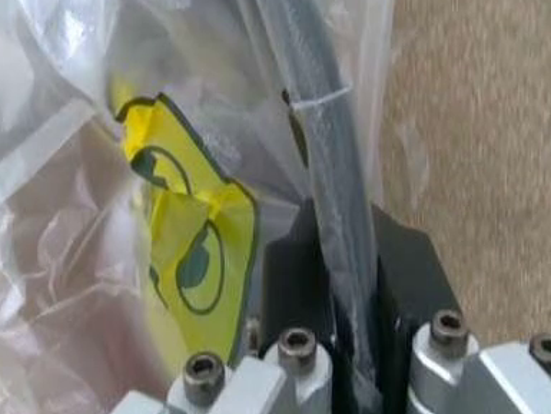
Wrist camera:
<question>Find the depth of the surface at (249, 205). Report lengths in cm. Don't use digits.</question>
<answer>Thirteen centimetres</answer>
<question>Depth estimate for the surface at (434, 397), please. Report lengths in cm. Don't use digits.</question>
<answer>Nine centimetres</answer>
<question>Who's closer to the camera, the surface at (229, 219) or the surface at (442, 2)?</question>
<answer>The surface at (229, 219)</answer>
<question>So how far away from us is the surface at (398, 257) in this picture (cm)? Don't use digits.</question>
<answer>Ten centimetres</answer>
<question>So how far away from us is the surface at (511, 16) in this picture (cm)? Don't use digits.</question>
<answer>Thirty-seven centimetres</answer>
